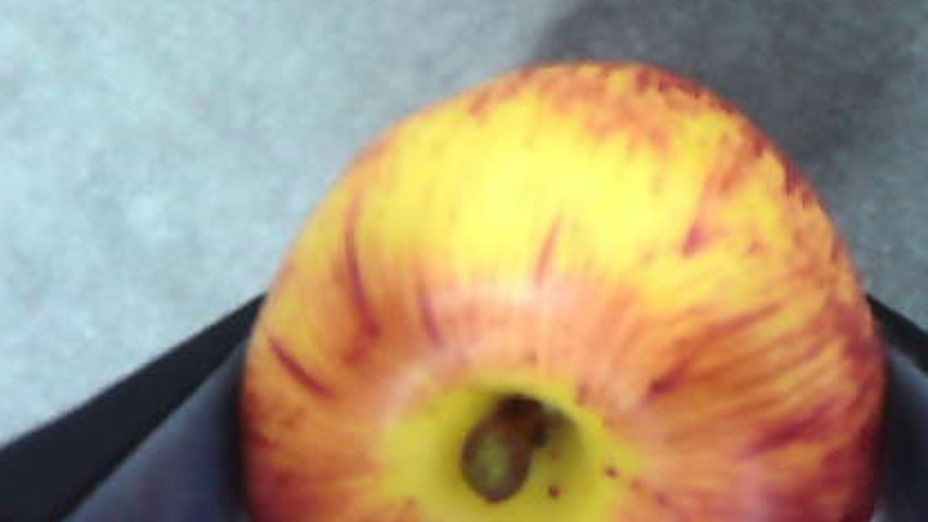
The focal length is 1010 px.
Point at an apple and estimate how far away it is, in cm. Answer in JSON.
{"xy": [563, 341], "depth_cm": 8.9}
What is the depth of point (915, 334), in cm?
11.8
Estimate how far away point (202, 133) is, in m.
0.17
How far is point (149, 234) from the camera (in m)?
0.17
